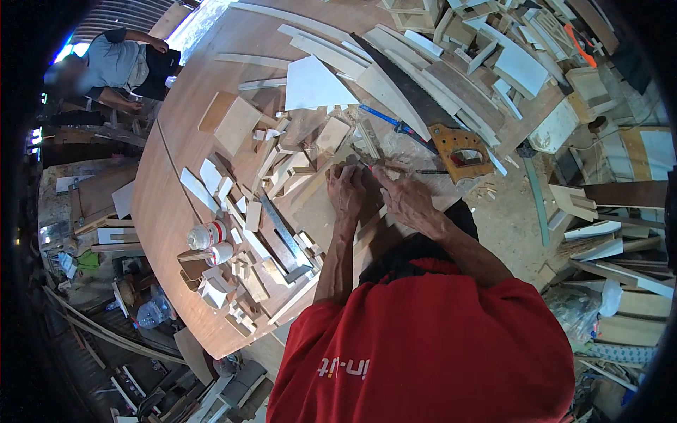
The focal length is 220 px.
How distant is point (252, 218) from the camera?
1.971 ft

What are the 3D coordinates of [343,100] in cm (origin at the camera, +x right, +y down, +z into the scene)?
(-1.8, -29.6, 48.7)

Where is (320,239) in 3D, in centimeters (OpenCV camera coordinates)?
(-7.9, 5.3, 56.4)

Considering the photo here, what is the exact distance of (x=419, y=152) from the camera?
0.476m

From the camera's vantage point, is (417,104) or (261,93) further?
(261,93)

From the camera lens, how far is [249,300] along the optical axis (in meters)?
0.702

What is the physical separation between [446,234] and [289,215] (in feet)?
1.346

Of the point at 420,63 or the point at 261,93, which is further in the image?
the point at 261,93

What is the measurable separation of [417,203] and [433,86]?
0.908 feet

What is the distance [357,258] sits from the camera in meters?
0.553

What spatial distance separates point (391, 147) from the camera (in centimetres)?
48.9

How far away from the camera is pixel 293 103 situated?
19.91 inches

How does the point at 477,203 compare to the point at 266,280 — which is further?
the point at 477,203

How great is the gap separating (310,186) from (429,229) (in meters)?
0.322

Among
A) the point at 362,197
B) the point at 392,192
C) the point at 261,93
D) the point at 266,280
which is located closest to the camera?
the point at 392,192

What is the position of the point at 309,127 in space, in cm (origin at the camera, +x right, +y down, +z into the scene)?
(-10.8, -24.1, 52.9)

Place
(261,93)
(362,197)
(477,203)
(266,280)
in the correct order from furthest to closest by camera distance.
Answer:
(477,203) > (266,280) > (261,93) > (362,197)

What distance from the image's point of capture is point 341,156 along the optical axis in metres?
0.513

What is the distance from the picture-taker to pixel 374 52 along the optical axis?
0.394m

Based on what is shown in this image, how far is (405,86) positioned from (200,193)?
2.520ft

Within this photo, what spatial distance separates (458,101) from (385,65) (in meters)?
0.181

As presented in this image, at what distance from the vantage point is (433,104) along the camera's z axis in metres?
0.406

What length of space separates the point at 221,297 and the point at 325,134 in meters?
0.658
